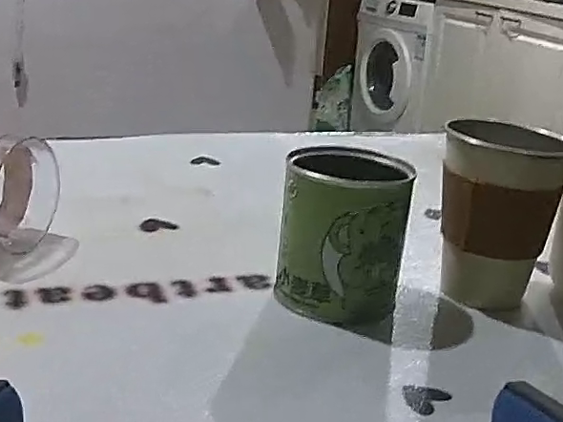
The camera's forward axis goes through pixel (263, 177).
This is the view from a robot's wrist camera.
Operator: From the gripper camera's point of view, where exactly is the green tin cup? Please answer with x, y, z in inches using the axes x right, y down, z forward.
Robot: 1.8, -0.1, 14.5
